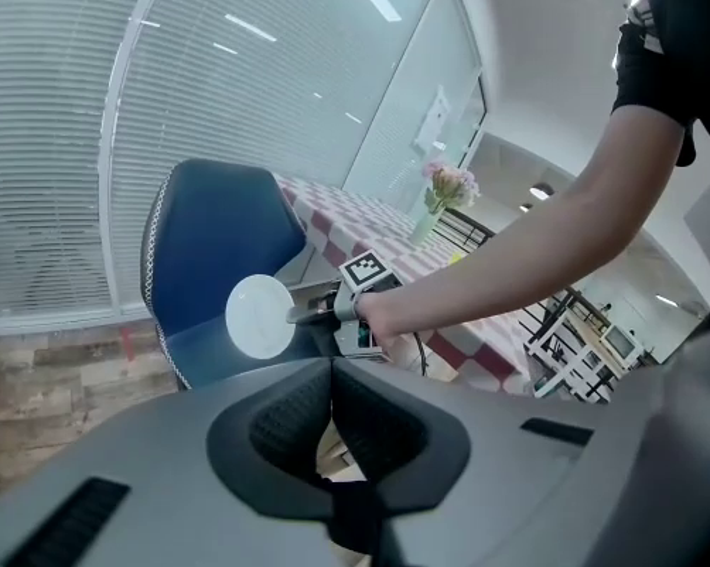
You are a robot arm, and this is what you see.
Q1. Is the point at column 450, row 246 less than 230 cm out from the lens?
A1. Yes

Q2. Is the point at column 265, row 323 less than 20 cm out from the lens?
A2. No

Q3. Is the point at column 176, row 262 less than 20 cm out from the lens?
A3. No

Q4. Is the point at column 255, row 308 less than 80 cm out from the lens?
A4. Yes

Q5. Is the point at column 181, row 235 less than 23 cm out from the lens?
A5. No

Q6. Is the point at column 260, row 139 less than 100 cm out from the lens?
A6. Yes

